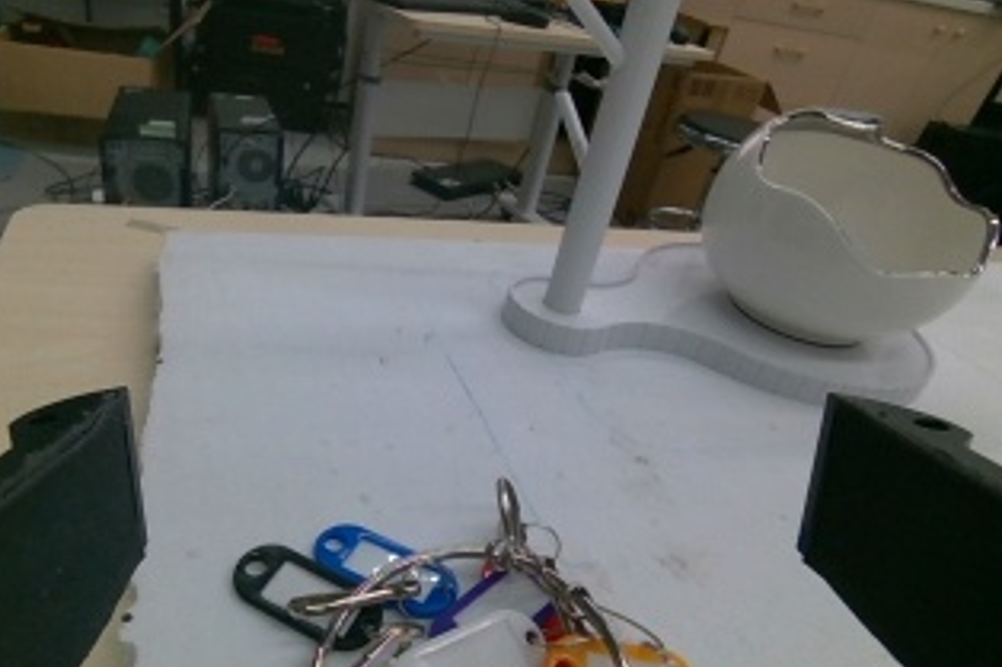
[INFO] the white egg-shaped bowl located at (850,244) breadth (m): 0.13
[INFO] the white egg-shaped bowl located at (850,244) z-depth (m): 0.32
